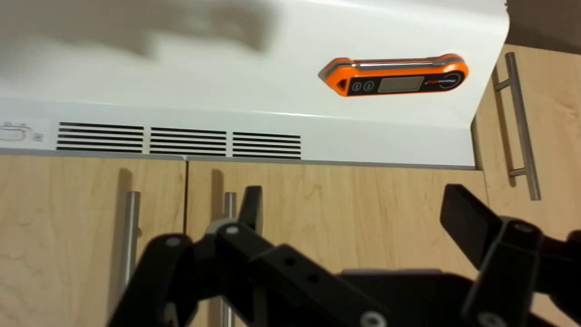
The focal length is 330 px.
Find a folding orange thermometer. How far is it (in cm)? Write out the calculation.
Location: (392, 76)
Endpoints: (393, 59), (394, 93)
Span in the image = √((394 − 393)² + (93 − 59)²) = 34 px
Actual span ≈ 3.7 cm
Depth = focal length × actual span ÷ span in the image = 330 × 3.7 ÷ 34 = 35.9 cm
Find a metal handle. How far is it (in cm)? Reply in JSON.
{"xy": [527, 170], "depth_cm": 43.5}
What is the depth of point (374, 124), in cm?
43.8
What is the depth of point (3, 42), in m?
0.29
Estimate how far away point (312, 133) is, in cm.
41.5
